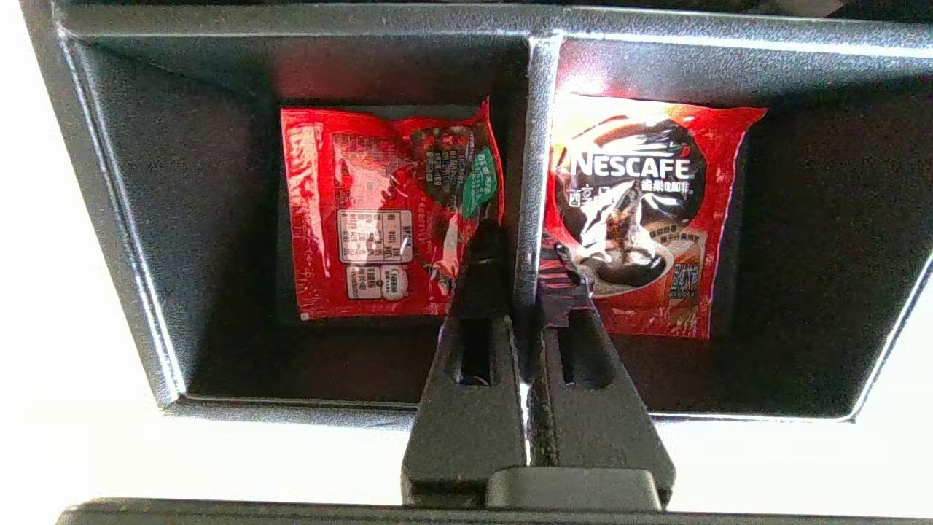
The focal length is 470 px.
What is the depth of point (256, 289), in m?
0.162
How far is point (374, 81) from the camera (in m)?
0.131
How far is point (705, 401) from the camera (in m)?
0.139
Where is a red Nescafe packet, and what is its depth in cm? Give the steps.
Location: (393, 181)
Endpoints: (391, 120), (398, 315)
Span in pixels = sqrt((398 - 391)**2 + (315 - 120)**2) = 195 px
Actual span ~ 6.9 cm
Depth = focal length * actual span / span in pixels = 470 * 6.9 / 195 = 16.6 cm
